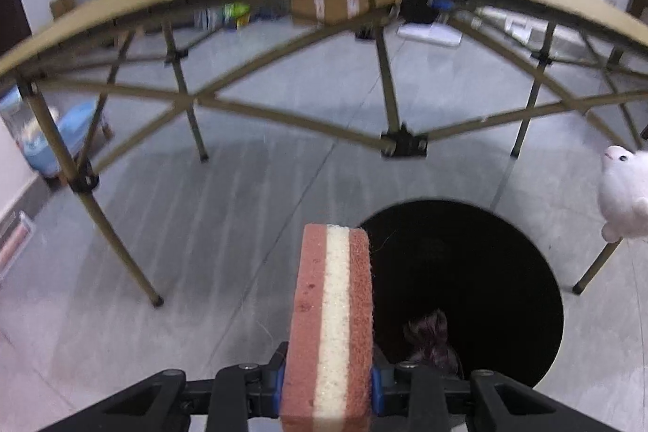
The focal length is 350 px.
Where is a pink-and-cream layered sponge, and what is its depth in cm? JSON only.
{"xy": [331, 322], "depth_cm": 13.0}
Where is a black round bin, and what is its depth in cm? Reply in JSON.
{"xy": [509, 280], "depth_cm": 35.6}
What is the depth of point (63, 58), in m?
0.191
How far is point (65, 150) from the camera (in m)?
0.322
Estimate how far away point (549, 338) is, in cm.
27.3
